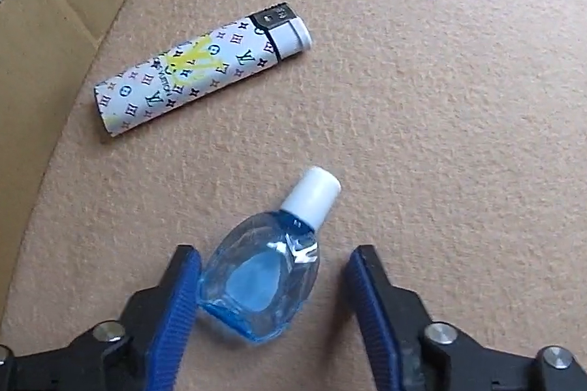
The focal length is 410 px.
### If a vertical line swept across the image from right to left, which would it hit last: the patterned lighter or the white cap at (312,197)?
the patterned lighter

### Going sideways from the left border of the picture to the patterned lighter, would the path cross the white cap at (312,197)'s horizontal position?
no

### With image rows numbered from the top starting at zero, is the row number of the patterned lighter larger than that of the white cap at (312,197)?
no

